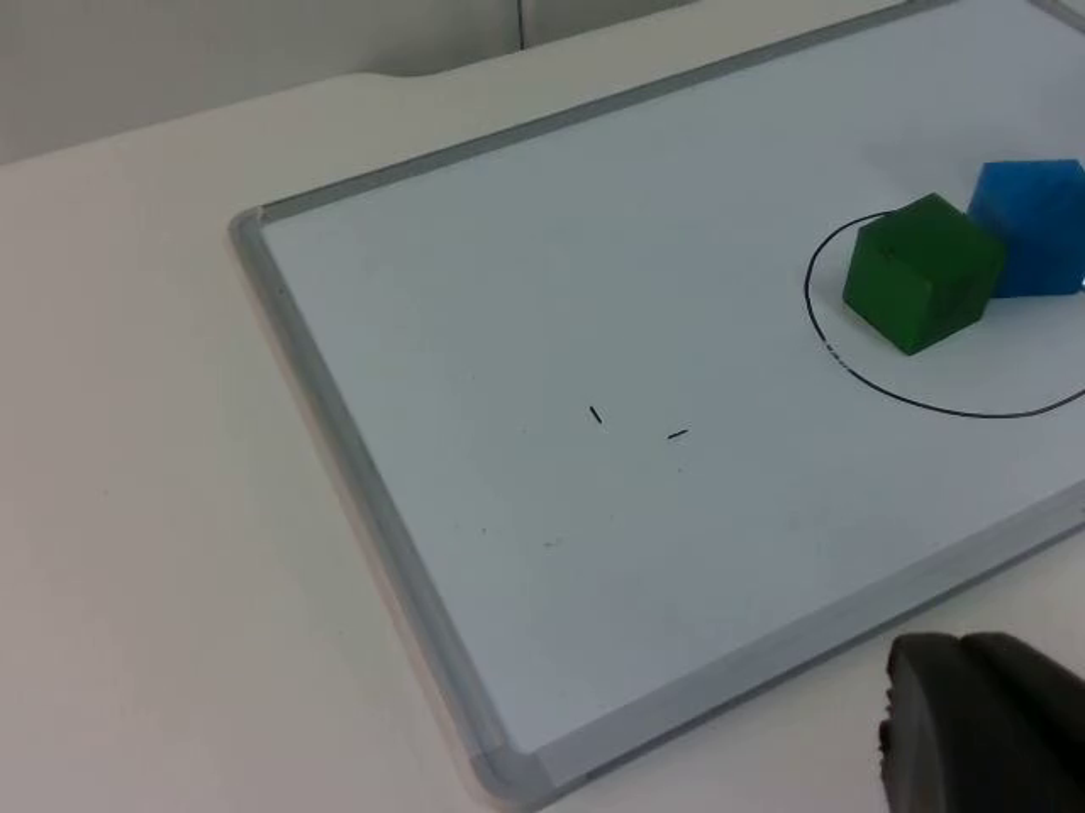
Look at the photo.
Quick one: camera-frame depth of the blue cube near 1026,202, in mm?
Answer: Looks like 510 millimeters.
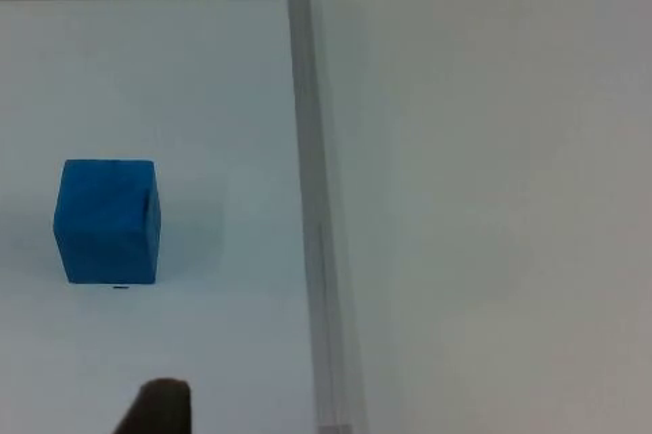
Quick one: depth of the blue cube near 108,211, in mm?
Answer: Looks like 417 millimeters.
